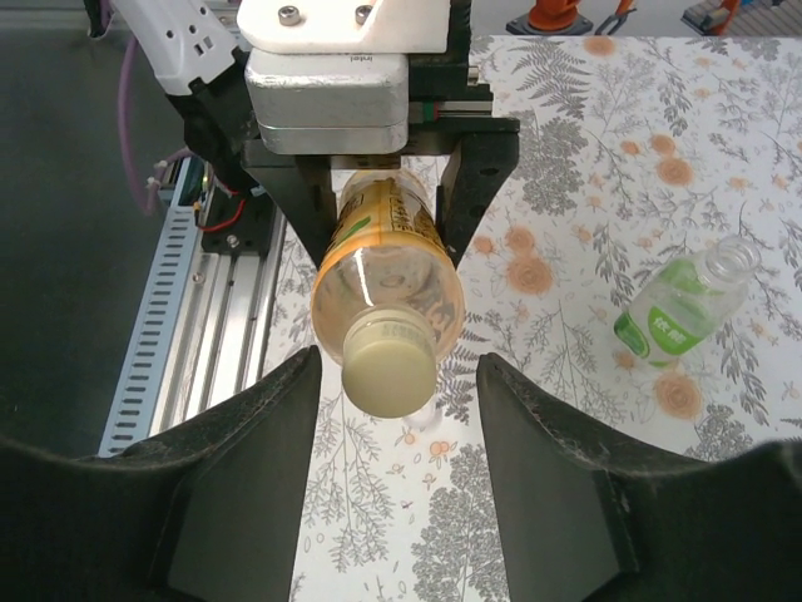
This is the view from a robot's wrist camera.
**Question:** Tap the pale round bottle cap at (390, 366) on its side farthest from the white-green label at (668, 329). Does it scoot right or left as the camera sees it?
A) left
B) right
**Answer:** B

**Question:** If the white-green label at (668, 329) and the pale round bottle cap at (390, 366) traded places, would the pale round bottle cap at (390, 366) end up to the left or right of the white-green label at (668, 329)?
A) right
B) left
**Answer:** A

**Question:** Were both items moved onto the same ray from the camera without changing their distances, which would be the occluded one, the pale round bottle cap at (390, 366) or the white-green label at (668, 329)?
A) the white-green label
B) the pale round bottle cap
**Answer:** A

